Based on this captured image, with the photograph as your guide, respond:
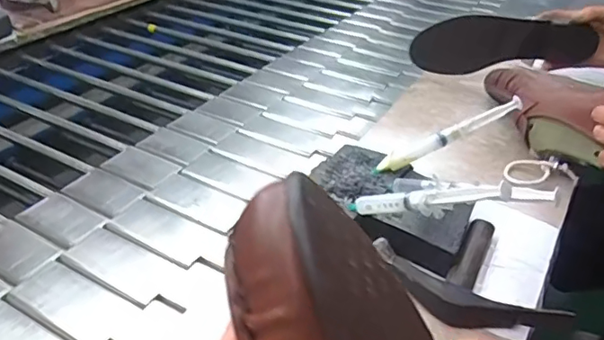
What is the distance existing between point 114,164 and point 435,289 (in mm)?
461

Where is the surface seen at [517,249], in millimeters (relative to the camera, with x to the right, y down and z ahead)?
(207, 77, 531)

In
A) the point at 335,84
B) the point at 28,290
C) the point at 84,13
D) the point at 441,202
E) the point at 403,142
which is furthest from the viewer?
the point at 84,13

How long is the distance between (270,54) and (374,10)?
0.387 meters

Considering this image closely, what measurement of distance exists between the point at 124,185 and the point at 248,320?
0.574 metres

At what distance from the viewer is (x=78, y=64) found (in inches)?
39.16

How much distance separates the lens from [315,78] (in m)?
0.983

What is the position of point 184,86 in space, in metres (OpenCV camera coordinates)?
(-0.201, -0.142, 0.945)

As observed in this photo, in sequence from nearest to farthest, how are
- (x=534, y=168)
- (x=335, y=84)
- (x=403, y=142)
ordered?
(x=534, y=168)
(x=403, y=142)
(x=335, y=84)

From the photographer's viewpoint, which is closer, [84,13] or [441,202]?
[441,202]

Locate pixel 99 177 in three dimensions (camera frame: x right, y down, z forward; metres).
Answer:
(-0.259, 0.010, 0.704)

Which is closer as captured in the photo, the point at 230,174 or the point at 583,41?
the point at 230,174

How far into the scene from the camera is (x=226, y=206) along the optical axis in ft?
2.190

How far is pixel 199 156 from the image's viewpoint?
75.0 cm

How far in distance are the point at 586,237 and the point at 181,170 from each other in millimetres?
684

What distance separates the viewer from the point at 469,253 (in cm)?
49.8

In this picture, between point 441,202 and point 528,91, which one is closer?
point 441,202

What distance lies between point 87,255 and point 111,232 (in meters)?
0.041

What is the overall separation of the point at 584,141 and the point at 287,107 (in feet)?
1.459

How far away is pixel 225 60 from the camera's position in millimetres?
1036

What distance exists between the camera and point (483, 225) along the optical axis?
0.537 m

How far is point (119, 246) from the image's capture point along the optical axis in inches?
23.71

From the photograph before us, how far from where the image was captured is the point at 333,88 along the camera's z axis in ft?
3.131
